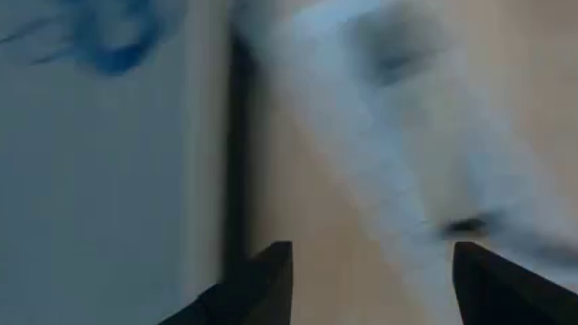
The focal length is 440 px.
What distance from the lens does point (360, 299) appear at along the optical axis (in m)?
0.215

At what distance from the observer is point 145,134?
24.5 centimetres

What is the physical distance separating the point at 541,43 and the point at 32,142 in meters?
0.274

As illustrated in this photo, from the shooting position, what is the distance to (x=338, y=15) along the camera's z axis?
0.228 metres

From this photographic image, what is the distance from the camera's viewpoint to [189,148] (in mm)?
240

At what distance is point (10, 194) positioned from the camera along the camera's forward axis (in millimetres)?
262

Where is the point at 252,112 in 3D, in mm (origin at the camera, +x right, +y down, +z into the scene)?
(-18, -26, 235)

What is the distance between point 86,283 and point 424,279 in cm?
17.9

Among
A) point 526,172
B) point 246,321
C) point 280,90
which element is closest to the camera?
point 246,321

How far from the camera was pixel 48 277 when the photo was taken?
25.3 cm

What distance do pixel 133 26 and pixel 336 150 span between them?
13.0 centimetres

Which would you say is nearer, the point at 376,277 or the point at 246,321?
the point at 246,321

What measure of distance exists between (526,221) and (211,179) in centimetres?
16.0

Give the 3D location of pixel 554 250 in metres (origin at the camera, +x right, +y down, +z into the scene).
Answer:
(0.127, 0.042, 0.196)

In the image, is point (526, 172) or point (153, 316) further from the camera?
point (153, 316)

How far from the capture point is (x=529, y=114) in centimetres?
20.3

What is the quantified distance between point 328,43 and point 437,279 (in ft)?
0.429

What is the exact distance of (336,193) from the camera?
8.72 inches

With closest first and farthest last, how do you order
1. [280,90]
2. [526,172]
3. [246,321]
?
[246,321] → [526,172] → [280,90]

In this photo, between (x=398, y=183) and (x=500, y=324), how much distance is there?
0.140 m

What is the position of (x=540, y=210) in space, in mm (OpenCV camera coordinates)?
(121, 23, 199)

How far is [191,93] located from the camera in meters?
0.242
